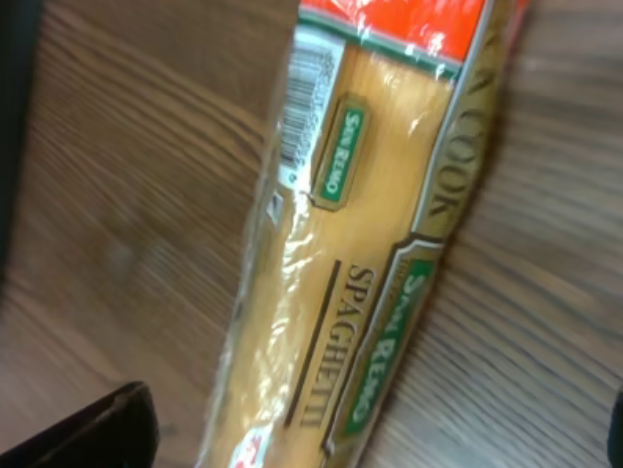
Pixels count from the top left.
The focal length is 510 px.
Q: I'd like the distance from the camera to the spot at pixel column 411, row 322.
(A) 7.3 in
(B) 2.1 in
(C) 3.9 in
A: A
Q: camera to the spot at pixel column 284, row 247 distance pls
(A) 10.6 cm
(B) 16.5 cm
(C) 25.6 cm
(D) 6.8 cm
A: B
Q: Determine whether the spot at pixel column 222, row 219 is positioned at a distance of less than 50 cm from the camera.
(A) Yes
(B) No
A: A
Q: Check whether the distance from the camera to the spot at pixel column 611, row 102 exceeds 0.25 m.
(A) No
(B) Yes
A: A
